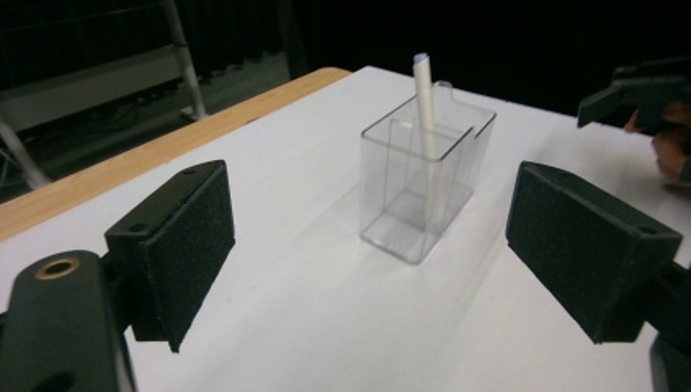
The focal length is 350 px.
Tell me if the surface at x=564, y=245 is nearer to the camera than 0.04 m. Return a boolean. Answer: False
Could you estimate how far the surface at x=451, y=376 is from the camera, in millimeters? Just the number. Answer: 218
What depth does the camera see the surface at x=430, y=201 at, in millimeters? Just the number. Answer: 251
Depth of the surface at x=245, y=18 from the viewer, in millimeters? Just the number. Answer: 2410
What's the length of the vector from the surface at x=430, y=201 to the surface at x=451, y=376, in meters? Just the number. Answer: 0.113
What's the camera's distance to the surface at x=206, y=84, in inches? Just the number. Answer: 91.2
